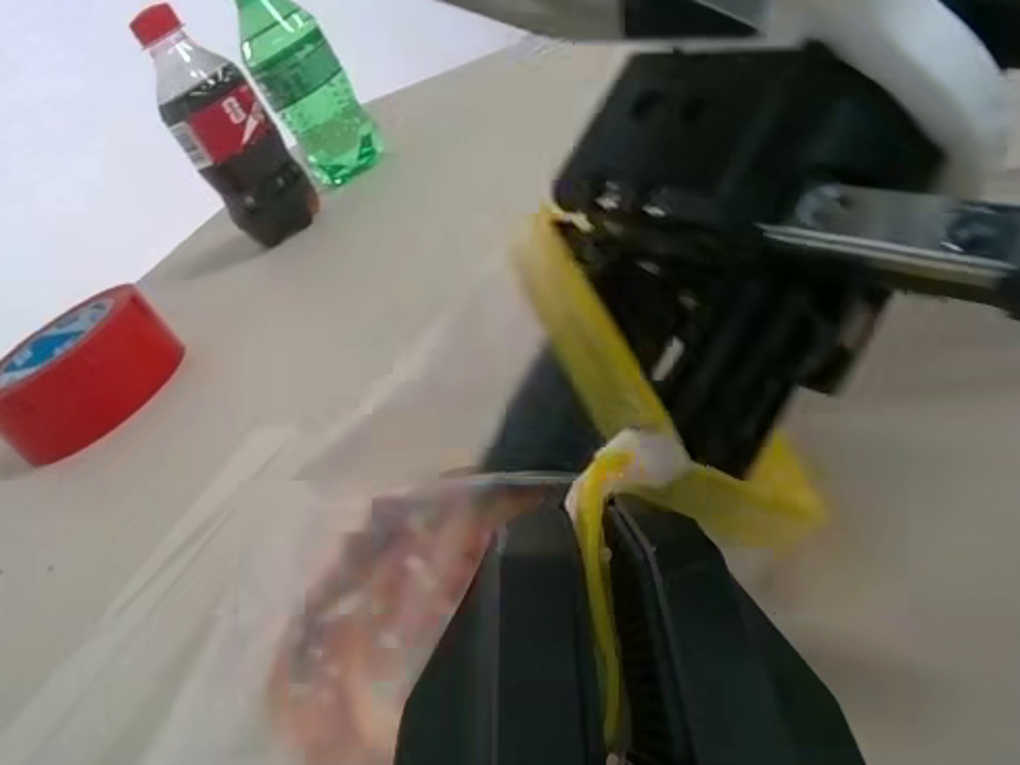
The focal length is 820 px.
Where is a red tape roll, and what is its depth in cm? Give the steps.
Position in the image: (80, 375)
Edge pixels: (3, 438), (155, 313)
Apparent size = √((155 − 3)² + (438 − 313)²) = 197 px
Actual size ≈ 10.7 cm
Distance = focal length × actual size ÷ apparent size = 820 × 10.7 ÷ 197 = 44.5 cm
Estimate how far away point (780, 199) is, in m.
0.117
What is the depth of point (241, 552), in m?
0.286
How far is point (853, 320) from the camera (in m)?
0.137
